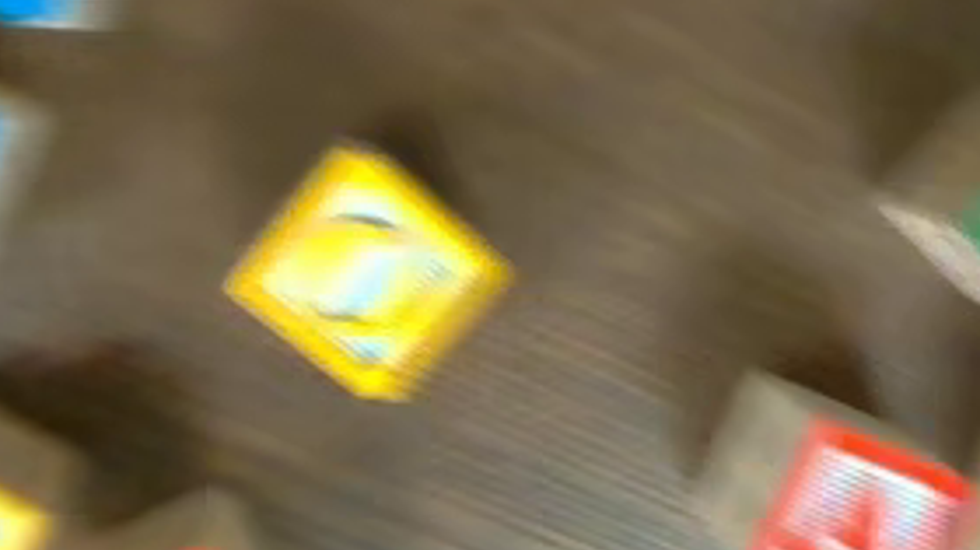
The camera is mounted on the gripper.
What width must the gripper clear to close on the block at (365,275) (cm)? 3.4 cm
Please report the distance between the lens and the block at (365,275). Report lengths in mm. 183 mm
